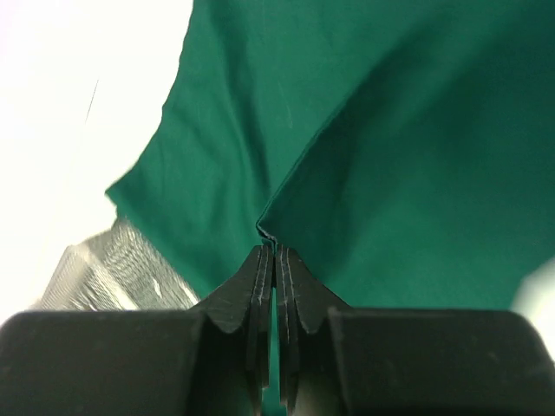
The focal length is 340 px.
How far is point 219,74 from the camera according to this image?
0.25 meters

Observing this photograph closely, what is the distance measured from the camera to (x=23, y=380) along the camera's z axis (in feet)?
0.10

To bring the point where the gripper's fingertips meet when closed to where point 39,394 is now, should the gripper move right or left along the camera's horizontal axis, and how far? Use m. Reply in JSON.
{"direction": "left", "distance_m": 0.017}

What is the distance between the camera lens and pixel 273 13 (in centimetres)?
22.6

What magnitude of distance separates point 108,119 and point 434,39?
29.0 centimetres

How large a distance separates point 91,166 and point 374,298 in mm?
321

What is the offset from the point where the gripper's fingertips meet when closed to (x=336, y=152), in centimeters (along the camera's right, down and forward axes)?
(4.5, -5.6, 8.5)

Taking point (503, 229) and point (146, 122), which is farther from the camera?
point (146, 122)

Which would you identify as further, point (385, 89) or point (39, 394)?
point (385, 89)

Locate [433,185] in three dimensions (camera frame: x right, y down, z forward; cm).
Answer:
(10.7, -1.5, 23.0)

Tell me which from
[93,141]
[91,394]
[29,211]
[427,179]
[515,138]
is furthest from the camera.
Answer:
[29,211]

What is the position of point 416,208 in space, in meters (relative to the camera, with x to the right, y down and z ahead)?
(0.099, 0.001, 0.239)

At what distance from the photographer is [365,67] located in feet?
0.73

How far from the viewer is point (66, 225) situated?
44.1 cm

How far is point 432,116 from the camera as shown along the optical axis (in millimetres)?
216

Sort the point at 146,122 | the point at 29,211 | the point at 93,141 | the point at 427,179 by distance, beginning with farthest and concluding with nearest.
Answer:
the point at 29,211 > the point at 93,141 > the point at 146,122 > the point at 427,179

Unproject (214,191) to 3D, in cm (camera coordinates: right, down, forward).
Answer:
(-5.2, -1.3, 29.1)

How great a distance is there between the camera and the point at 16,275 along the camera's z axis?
0.55 meters

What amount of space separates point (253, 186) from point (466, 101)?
0.15m

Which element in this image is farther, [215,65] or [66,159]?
[66,159]

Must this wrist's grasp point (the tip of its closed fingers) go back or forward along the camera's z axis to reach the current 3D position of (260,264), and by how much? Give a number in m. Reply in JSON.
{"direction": "back", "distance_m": 0.034}

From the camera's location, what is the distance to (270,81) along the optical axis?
0.25m

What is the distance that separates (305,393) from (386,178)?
0.652ft

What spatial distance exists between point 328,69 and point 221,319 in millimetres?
207

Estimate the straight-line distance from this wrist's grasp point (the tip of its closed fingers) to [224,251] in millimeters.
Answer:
170

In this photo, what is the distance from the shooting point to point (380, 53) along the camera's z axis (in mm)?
214

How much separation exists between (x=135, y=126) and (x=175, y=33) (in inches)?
3.85
